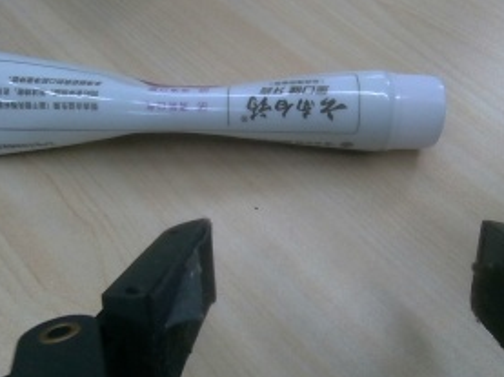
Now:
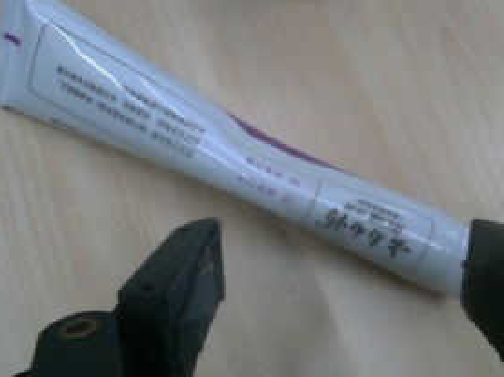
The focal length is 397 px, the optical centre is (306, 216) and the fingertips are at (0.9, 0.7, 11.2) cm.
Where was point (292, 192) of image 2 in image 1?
[204, 98]
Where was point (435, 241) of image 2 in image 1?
[366, 89]
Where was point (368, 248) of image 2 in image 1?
[303, 122]
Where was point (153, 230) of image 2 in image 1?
[99, 208]
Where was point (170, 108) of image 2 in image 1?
[61, 78]
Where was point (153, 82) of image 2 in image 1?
[34, 64]
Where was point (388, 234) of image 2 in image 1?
[315, 98]
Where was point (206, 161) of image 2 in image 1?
[112, 106]
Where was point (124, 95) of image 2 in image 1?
[15, 85]
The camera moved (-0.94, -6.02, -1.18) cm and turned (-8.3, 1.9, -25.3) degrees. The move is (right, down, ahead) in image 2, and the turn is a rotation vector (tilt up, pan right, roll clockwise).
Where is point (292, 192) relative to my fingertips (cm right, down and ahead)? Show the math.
In image 1: (204, 98)
Lens distortion: small
Without the rotation = (204, 98) rotated by (8.3, -1.9, 25.3) degrees = (261, -6)
Parallax in y = -6 - 192 = -198 px
Pixels from centre = -6 - 216 = -222 px
Depth = (focal length · move down - pixels from centre · move ahead) / parallax = (397 · (-6.02) - (-222) · (-1.18)) / (-198) = (-2389.94 - 261.96) / (-198) = -2651.9 / (-198) = 13.4 cm
Right of the camera = (x - centre x) · depth / focal length = (292 - 306) · 13.4 / 397 = -0.5 cm
Down from the camera = (y - centre y) · depth / focal length = (192 - 216) · 13.4 / 397 = -0.8 cm
Offset = (right, down, depth) - fingertips = (-0.5, -0.8, 13.4) - (0.9, 0.7, 11.2) = (-1.4, -1.5, 2.2) cm
If I closed now, would that point be between the fingertips? no
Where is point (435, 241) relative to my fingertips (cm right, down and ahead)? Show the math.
In image 1: (366, 89)
Lens distortion: small
Without the rotation = (366, 89) rotated by (8.3, -1.9, 25.3) degrees = (419, 63)
Parallax in y = 63 - 241 = -178 px
Pixels from centre = 63 - 216 = -153 px
Depth = (focal length · move down - pixels from centre · move ahead) / parallax = (397 · (-6.02) - (-153) · (-1.18)) / (-178) = (-2389.94 - 180.54) / (-178) = -2570.48 / (-178) = 14.4 cm
Right of the camera = (x - centre x) · depth / focal length = (435 - 306) · 14.4 / 397 = 4.7 cm
Down from the camera = (y - centre y) · depth / focal length = (241 - 216) · 14.4 / 397 = 0.9 cm
Offset = (right, down, depth) - fingertips = (4.7, 0.9, 14.4) - (0.9, 0.7, 11.2) = (3.8, 0.2, 3.2) cm
If I closed now, would that point be between the fingertips? no
